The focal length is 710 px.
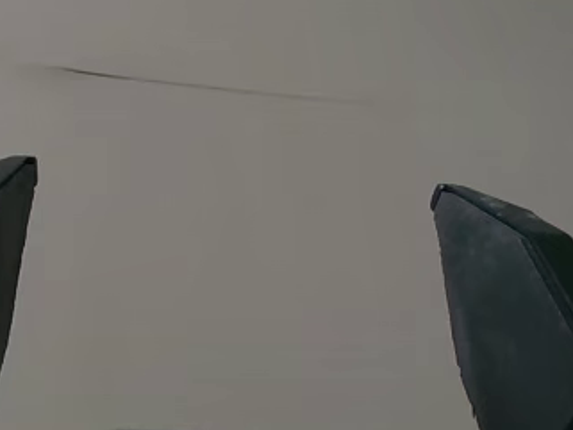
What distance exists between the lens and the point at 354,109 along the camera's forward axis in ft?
1.336

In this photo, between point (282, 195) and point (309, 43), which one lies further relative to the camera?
point (309, 43)

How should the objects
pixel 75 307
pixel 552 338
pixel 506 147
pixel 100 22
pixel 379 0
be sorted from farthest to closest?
pixel 379 0, pixel 100 22, pixel 506 147, pixel 75 307, pixel 552 338

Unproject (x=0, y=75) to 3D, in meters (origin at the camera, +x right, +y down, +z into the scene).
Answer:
(-0.166, -0.081, 0.389)

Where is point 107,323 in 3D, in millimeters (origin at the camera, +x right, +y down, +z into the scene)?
(-60, 37, 234)

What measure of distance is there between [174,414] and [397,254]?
0.122 m

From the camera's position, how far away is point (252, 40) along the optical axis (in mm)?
482

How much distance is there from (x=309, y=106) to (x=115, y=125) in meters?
0.112

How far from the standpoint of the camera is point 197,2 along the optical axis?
542mm

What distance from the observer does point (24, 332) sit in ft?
0.738

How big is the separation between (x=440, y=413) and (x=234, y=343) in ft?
0.218

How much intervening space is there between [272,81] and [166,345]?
0.232 meters

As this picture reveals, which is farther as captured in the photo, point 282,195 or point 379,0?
point 379,0

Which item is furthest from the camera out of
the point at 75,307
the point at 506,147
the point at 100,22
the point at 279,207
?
the point at 100,22

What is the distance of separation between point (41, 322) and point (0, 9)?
0.336 metres

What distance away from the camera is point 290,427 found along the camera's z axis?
0.212 m

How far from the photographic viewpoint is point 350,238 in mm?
298

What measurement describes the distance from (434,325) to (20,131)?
0.214m

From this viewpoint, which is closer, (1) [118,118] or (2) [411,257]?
(2) [411,257]

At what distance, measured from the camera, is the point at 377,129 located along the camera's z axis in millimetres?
388

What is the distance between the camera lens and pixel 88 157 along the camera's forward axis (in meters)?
0.324

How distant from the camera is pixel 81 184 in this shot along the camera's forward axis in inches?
11.97

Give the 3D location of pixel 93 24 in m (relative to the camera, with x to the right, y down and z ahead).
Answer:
(-0.135, -0.134, 0.476)
